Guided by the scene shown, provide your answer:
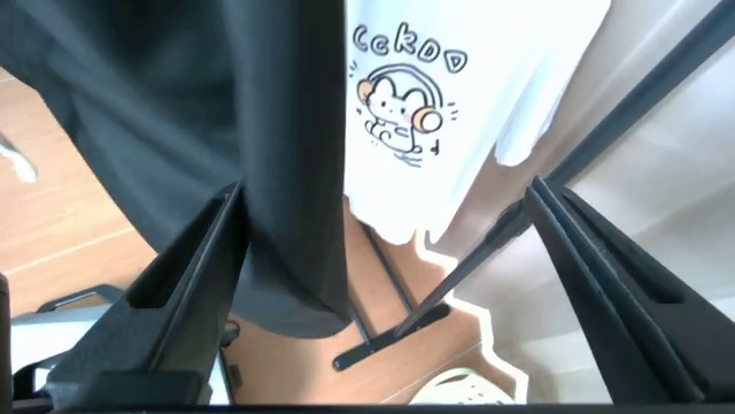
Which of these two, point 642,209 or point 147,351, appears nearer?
point 147,351

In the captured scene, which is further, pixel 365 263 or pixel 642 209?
pixel 365 263

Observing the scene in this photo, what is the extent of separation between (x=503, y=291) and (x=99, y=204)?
4.245 ft

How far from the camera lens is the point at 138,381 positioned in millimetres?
78

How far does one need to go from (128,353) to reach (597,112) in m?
0.642

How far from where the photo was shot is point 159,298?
10.5cm

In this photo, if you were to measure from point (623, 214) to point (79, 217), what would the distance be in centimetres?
144.8

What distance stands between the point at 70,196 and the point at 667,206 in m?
1.549

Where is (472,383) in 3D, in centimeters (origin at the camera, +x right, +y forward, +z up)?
(31.1, 104.2, -50.2)

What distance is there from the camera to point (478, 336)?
46.85 inches

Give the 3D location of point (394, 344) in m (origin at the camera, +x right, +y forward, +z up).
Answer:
(0.097, 1.148, -0.428)

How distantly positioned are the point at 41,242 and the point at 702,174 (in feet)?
5.142

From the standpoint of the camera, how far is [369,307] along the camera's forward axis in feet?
3.846

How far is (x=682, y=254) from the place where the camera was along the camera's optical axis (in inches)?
21.89

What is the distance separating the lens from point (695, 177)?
48.6 centimetres

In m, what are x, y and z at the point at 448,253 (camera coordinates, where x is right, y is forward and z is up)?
(0.283, 1.232, -0.156)

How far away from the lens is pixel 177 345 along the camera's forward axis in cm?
9.3

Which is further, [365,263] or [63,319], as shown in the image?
[365,263]

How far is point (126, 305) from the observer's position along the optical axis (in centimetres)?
9.6

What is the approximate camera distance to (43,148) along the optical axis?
49.29 inches

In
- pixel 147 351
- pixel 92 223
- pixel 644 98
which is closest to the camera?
pixel 147 351

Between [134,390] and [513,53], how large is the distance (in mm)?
551

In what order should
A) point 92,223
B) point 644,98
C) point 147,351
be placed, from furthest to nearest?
point 92,223 > point 644,98 > point 147,351
